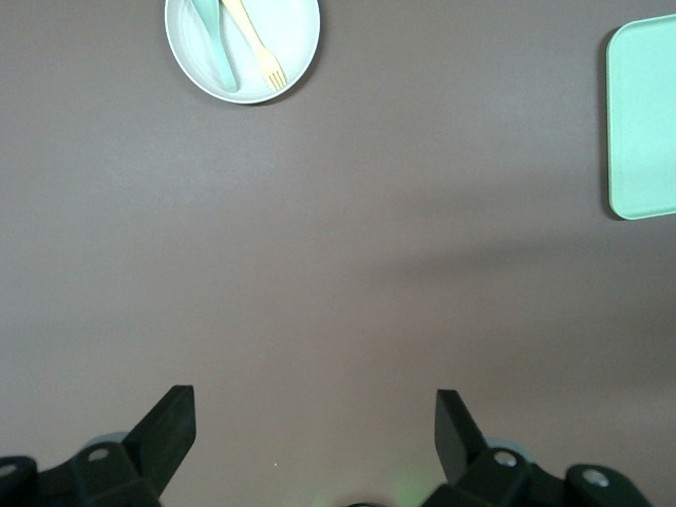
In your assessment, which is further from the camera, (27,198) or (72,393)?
(72,393)

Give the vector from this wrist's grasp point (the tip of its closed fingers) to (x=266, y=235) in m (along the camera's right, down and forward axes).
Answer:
(-0.098, -0.096, 0.434)

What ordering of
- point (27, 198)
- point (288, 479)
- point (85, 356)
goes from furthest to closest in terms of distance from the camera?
point (288, 479) > point (85, 356) > point (27, 198)

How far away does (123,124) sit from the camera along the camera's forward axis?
0.566m

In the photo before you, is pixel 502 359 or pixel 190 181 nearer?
pixel 190 181

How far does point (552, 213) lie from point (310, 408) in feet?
1.557

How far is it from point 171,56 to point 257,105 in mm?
130

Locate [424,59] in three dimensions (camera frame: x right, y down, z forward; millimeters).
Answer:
(112, -270, 553)

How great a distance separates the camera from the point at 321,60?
55.3cm

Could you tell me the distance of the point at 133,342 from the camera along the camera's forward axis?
0.629 meters

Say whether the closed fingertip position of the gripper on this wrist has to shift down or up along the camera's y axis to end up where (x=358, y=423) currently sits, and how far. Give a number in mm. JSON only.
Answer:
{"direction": "down", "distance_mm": 204}

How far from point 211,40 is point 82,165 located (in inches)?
9.95

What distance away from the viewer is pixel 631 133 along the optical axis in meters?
0.570

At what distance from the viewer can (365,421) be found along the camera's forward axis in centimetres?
65.7

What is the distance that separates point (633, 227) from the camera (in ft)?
1.972

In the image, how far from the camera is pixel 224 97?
0.549 metres

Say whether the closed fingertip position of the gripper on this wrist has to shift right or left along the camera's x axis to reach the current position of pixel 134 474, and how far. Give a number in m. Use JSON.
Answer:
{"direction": "left", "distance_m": 0.037}

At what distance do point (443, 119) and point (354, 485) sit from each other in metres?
0.596

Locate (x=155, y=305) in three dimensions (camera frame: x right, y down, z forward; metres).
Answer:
(-0.281, 0.072, 0.618)

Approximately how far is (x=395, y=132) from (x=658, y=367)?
55.6 cm

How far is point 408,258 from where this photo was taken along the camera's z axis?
1.990 feet

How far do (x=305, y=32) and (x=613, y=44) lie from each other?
16.27 inches

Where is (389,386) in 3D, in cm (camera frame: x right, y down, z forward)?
(7.6, 20.2, 64.6)

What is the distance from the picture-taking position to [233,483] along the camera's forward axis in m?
0.679

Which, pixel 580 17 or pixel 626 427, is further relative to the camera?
pixel 626 427

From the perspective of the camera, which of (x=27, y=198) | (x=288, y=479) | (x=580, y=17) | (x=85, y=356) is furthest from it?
(x=288, y=479)

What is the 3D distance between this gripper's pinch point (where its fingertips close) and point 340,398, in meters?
0.511
